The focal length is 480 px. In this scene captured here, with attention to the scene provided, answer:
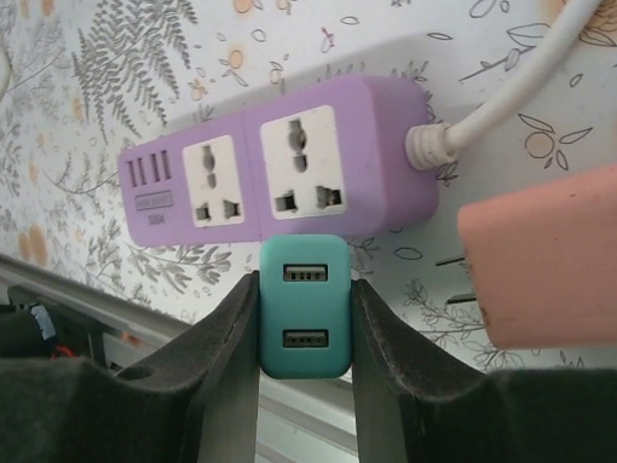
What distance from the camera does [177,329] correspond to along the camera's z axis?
29.2cm

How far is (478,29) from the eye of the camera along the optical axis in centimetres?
14.0

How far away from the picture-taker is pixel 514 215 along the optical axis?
11.7 cm

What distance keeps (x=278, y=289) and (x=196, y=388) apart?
0.212ft

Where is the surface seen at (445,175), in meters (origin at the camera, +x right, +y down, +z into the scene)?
(0.045, -0.018, 0.155)

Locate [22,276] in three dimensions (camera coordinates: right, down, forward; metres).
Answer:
(-0.289, 0.045, 0.481)

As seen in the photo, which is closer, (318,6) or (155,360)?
(155,360)

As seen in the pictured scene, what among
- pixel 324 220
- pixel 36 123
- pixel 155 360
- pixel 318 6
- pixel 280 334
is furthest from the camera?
pixel 36 123

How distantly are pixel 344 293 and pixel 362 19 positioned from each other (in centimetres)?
9.8

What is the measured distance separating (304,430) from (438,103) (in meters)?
0.16

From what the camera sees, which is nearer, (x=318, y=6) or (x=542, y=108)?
(x=542, y=108)

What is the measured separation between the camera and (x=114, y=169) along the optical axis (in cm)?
30.9

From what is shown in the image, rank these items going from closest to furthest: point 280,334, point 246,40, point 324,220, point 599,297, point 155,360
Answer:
point 155,360, point 599,297, point 280,334, point 324,220, point 246,40

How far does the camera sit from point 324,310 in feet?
0.43

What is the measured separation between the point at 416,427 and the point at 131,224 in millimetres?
218

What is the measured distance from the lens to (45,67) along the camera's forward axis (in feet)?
1.17

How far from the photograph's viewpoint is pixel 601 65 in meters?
0.12

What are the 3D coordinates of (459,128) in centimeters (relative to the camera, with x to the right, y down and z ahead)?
(4.5, -3.1, 14.1)

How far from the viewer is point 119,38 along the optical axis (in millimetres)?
278

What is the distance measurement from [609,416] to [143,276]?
0.30m

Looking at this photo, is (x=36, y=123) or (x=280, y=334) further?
(x=36, y=123)

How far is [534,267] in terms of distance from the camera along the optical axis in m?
0.12

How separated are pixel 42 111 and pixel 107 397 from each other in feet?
1.31
